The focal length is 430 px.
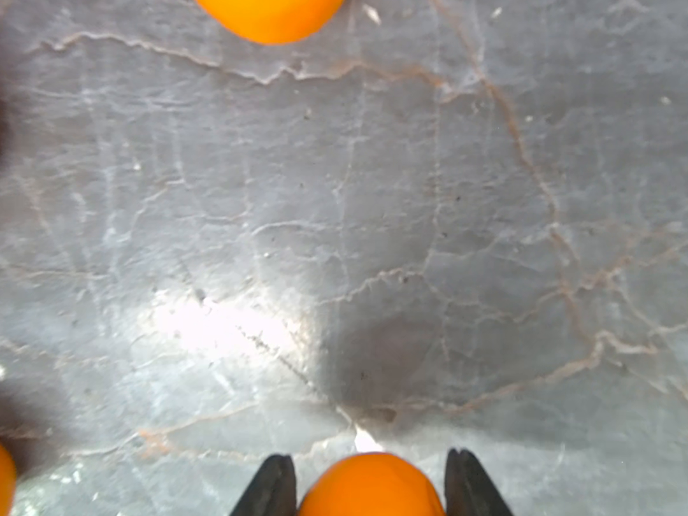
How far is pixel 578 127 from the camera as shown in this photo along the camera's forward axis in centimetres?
8.8

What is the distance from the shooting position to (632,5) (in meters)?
0.080

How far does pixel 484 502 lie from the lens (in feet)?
0.252

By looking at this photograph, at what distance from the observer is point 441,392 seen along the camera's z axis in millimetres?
111

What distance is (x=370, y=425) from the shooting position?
0.117m

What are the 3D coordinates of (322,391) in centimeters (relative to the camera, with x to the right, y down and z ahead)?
(-0.5, 3.2, 11.6)

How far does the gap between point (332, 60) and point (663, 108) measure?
0.071m

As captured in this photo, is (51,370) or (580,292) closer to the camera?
(580,292)

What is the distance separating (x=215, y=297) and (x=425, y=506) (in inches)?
2.60

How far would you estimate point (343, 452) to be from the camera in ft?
0.396

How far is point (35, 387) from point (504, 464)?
131mm

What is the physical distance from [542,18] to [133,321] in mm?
119

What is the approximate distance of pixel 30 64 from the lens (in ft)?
0.333

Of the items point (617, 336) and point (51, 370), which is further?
point (51, 370)

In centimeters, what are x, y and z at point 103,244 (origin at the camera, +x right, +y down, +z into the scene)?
(-6.1, -0.4, 11.3)

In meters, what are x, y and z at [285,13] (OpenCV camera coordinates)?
(-0.010, -0.039, 0.070)

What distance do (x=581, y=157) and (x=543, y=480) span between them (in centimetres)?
7.9

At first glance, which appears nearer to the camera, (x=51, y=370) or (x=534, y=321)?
(x=534, y=321)

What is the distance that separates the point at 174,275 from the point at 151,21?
56mm

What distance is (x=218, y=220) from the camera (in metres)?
0.106

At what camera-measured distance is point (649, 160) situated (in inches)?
3.44
